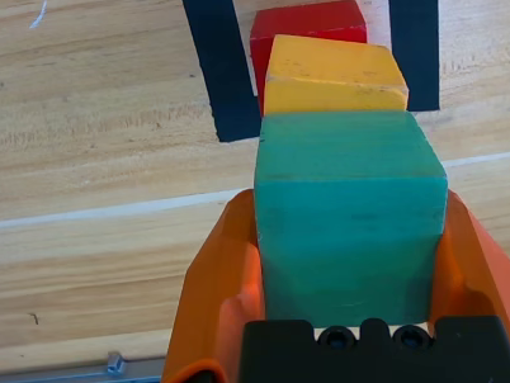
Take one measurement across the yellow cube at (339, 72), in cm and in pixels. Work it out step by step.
Physical span ≈ 3.9 cm
Edge pixels: (267, 74), (400, 71)
Span in pixels = sqrt((400 - 267)^2 + (74 - 71)^2) = 133 px
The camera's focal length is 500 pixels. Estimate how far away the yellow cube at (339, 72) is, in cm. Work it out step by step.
Distance from the camera = focal length * physical span / span in pixels = 500 * 3.9 / 133 = 14.7 cm
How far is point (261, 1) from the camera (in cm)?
20.0
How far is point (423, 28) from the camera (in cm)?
20.6
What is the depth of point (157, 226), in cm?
25.9
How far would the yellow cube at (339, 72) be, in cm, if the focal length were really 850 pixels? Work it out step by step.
Distance from the camera = focal length * physical span / span in pixels = 850 * 3.9 / 133 = 24.9 cm
